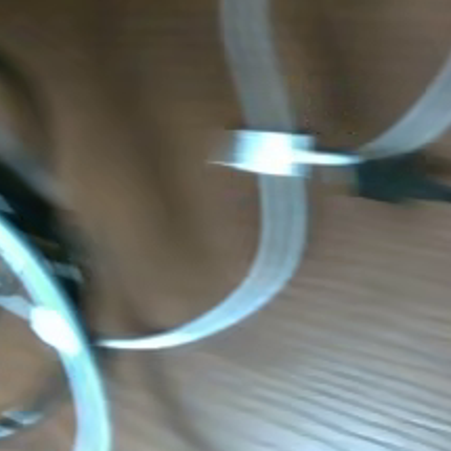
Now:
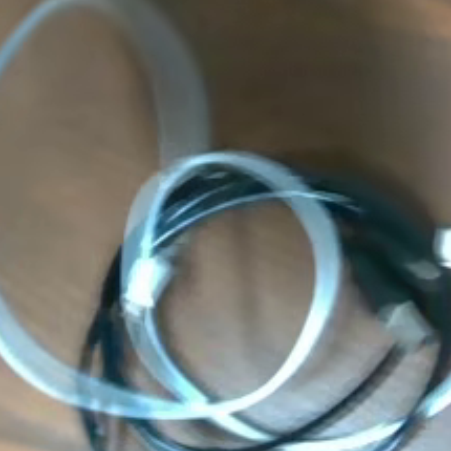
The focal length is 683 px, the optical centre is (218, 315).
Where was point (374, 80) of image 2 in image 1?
[173, 39]
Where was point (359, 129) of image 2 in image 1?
[169, 86]
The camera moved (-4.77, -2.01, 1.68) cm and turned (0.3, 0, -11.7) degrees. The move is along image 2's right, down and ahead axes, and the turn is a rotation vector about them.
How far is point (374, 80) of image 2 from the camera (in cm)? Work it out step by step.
In image 1: (173, 39)
Lens distortion: small
With the camera's turn undone = (173, 39) rotated by (-0.3, 0, 11.7) degrees = (230, 40)
Shift in x = 230 - 374 = -144 px
Pixels from centre = 230 - 218 = 12 px
Depth = (focal length * move right - pixels from centre * move ahead) / shift = (683 * (-4.77) - 12 * 1.68) / (-144) = (-3257.91 - 20.16) / (-144) = -3278.07 / (-144) = 22.8 cm
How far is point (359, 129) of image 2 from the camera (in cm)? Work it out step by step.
In image 1: (169, 86)
Lens distortion: small
With the camera's turn undone = (169, 86) rotated by (-0.3, 0, 11.7) degrees = (216, 85)
Shift in x = 216 - 359 = -143 px
Pixels from centre = 216 - 218 = -2 px
Depth = (focal length * move right - pixels from centre * move ahead) / shift = (683 * (-4.77) - (-2) * 1.68) / (-143) = (-3257.91 - (-3.36)) / (-143) = -3254.55 / (-143) = 22.8 cm
